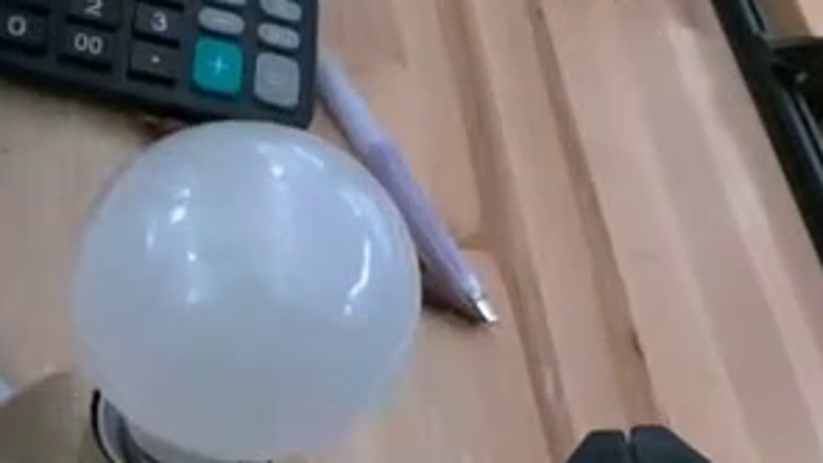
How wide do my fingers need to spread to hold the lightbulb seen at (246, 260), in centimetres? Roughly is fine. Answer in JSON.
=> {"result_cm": 6}
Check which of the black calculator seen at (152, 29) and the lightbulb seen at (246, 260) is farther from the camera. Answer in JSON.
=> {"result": "black calculator"}
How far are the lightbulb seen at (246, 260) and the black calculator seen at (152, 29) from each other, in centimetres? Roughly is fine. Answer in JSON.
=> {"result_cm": 23}
